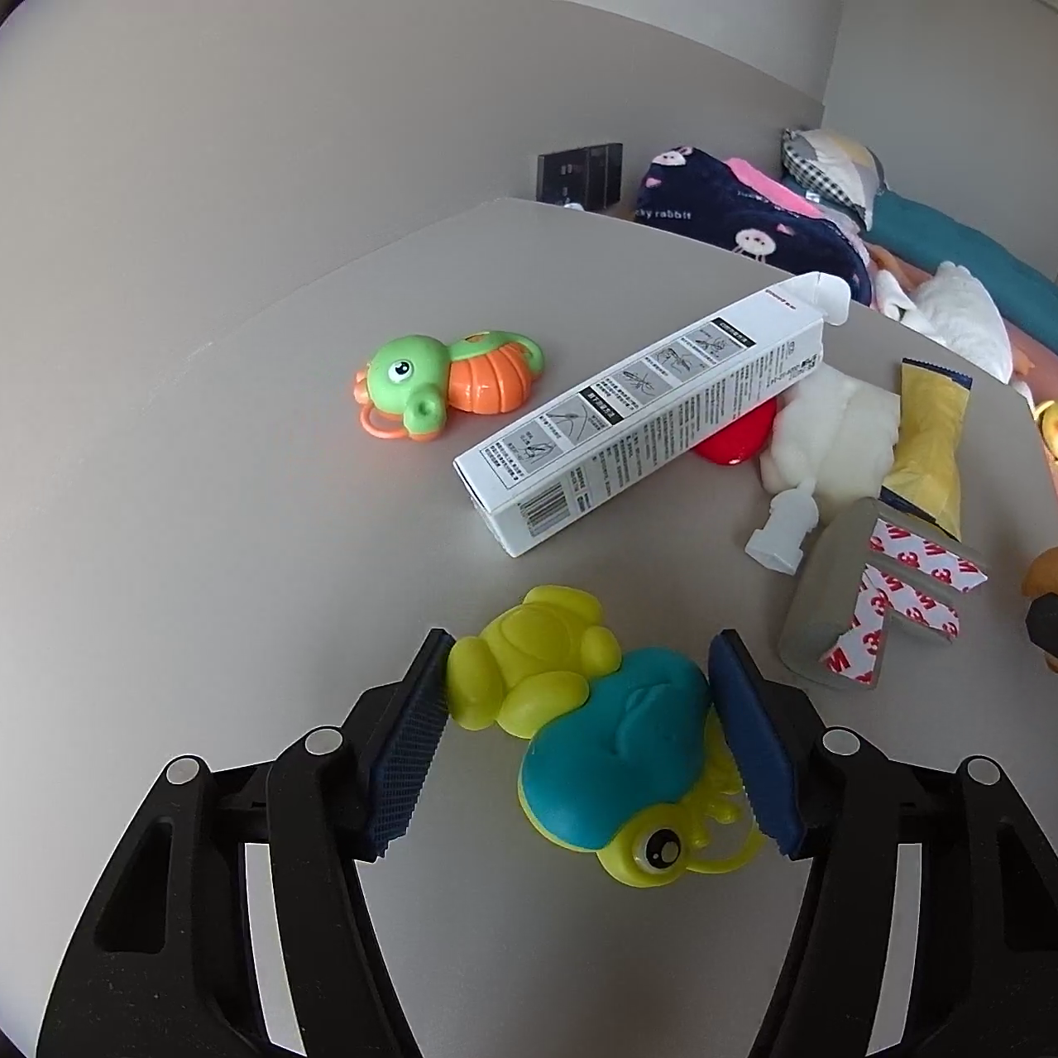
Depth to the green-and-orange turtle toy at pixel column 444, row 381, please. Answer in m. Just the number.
0.180
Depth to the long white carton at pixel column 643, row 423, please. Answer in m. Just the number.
0.148
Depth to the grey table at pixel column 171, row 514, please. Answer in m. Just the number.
0.157
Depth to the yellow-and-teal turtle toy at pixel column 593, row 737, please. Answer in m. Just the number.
0.094
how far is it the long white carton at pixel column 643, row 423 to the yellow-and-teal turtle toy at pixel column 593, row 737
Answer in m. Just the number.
0.091
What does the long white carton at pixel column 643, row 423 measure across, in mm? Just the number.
37
